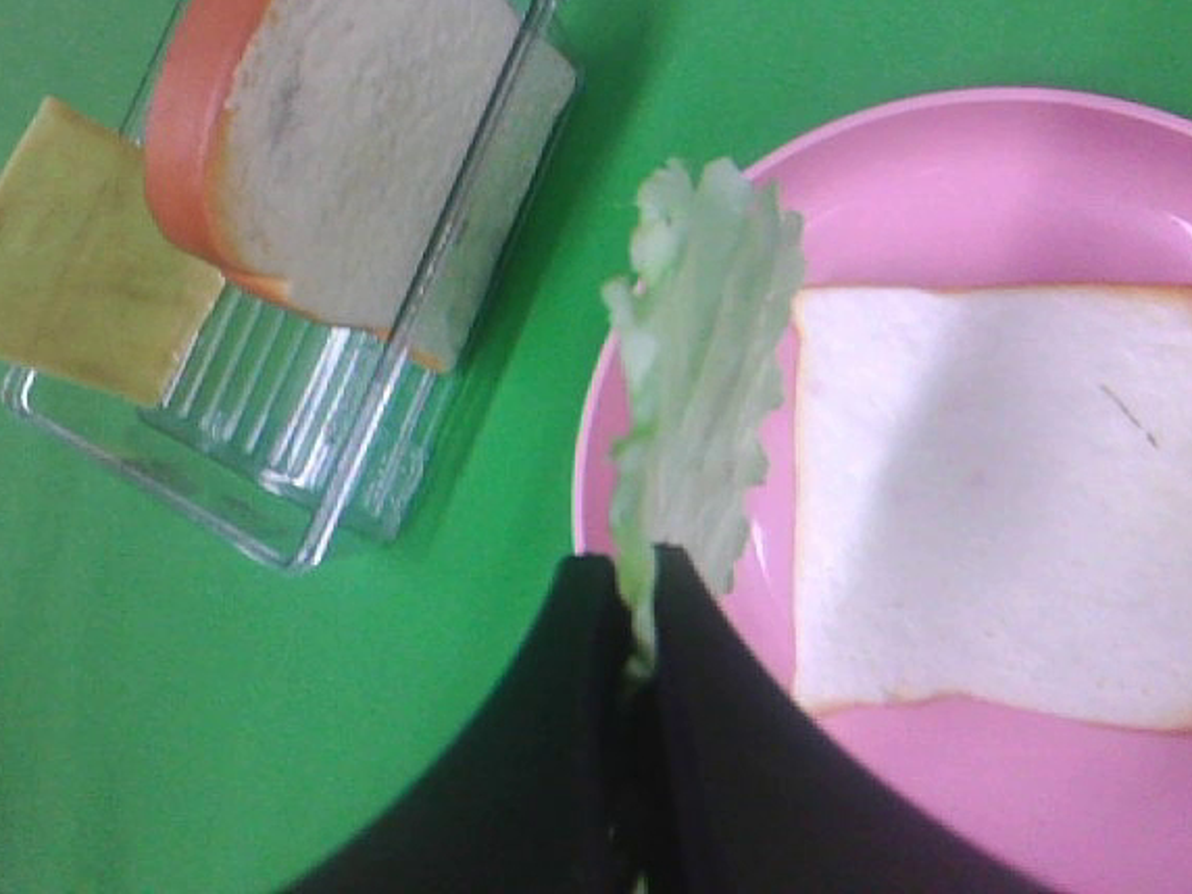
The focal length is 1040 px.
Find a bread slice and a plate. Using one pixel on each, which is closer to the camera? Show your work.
Bread slice: at (1032, 528), depth ≈ 24.8 cm
Plate: at (982, 186), depth ≈ 28.4 cm
Compare the depths: 24.8 < 28.4
Closer to the camera: bread slice
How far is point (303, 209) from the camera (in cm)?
24.9
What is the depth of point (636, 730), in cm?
10.4
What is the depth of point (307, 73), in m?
0.235
